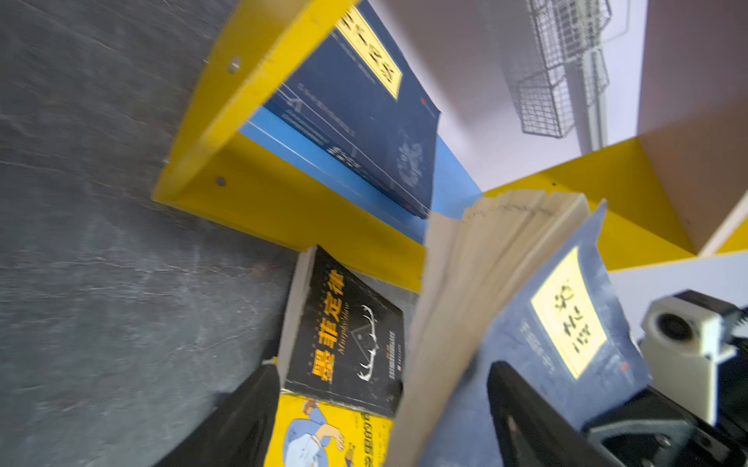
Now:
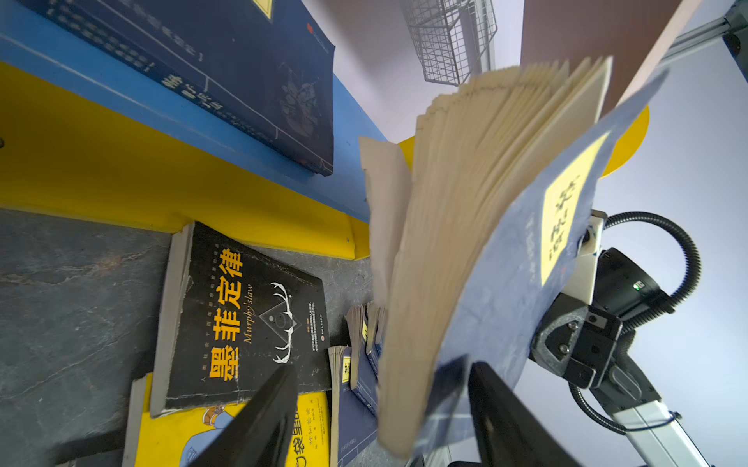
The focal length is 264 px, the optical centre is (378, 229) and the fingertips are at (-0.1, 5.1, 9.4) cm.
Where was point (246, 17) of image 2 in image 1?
[381, 100]
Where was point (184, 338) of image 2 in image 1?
[300, 336]
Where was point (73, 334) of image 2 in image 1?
[236, 315]
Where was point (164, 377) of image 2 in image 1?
[285, 362]
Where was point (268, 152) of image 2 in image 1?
[383, 198]
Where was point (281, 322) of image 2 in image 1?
[366, 342]
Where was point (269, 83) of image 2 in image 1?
[391, 146]
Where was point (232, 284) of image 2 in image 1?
[335, 300]
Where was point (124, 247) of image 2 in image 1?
[271, 258]
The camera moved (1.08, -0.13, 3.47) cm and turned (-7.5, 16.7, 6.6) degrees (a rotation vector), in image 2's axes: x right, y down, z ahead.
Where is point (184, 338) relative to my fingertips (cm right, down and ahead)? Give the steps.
Match in image 1: (300, 336)
Lens distortion: small
Without the rotation = (300, 336) rotated by (7.5, -16.7, -6.6) degrees = (225, 322)
Shift in x = 225 - 184 = 41 px
Pixels from centre = 225 - 378 = -153 px
Depth = (focal length · move right - pixels from centre · move ahead) / shift = (264 · 1.08 - (-153) · 3.47) / 41 = (285.12 - (-530.91)) / 41 = 816.03 / 41 = 19.9 cm
Right of the camera ≈ -14.7 cm
Down from the camera ≈ 7.7 cm
Offset = (right, down, depth) - fingertips = (-14.7, 7.7, 19.9) - (-0.1, 5.1, 9.4) = (-14.6, 2.6, 10.5) cm
Would closing now pinch that exact spot? no
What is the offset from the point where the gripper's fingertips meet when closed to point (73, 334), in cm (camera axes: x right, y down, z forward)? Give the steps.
Match in image 1: (236, 315)
Lens distortion: small
Without the rotation = (236, 315) rotated by (7.5, -16.7, -6.6) degrees = (137, 316)
Shift in x = 137 - 73 = 64 px
Pixels from centre = 137 - 378 = -241 px
Depth = (focal length · move right - pixels from centre · move ahead) / shift = (264 · 1.08 - (-241) · 3.47) / 64 = (285.12 - (-836.27)) / 64 = 1121.39 / 64 = 17.5 cm
Right of the camera ≈ -20.3 cm
Down from the camera ≈ 6.5 cm
Offset = (right, down, depth) - fingertips = (-20.3, 6.5, 17.5) - (-0.1, 5.1, 9.4) = (-20.2, 1.4, 8.1) cm
Would closing now pinch that exact spot? no
